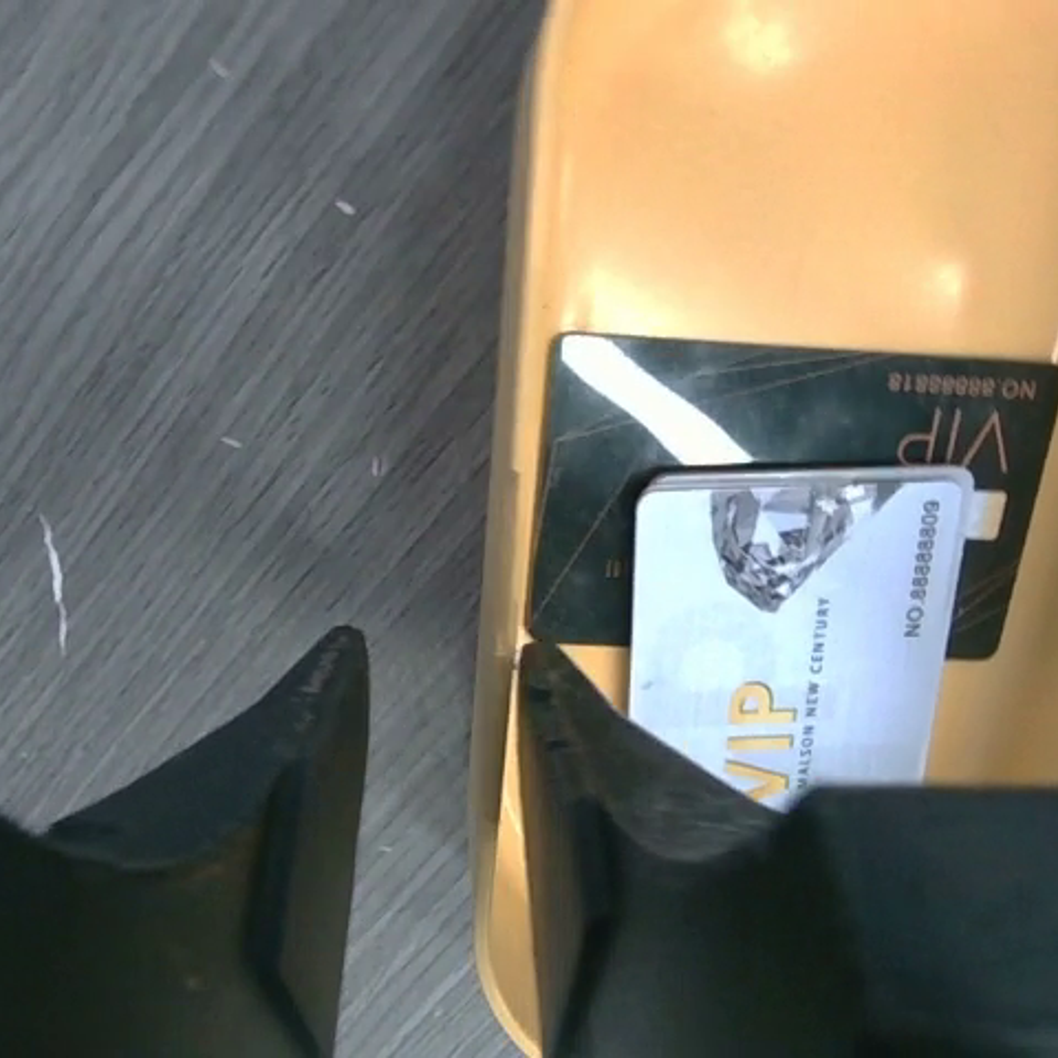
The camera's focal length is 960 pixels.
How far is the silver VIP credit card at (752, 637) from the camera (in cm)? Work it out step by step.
Real size ≈ 5.4 cm
Edges: (631, 637), (946, 637)
Apparent size = 946 - 631 = 315 px
Distance from the camera = focal length × real size / apparent size = 960 × 5.4 / 315 = 16.5 cm
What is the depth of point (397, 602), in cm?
17.1
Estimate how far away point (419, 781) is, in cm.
18.4
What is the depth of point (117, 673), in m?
0.17
